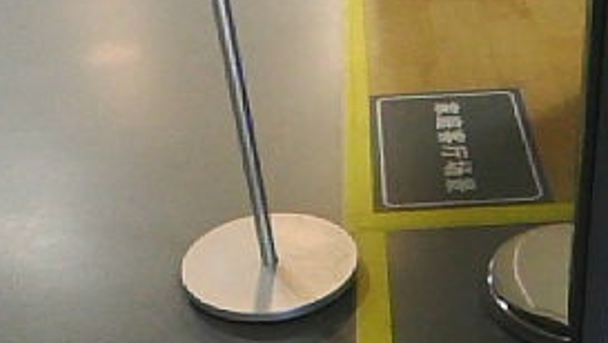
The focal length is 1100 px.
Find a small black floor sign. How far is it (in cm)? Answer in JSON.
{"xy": [453, 150], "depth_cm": 203.1}
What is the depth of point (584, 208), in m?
0.91
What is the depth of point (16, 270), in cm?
176.2
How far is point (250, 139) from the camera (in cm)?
155.8
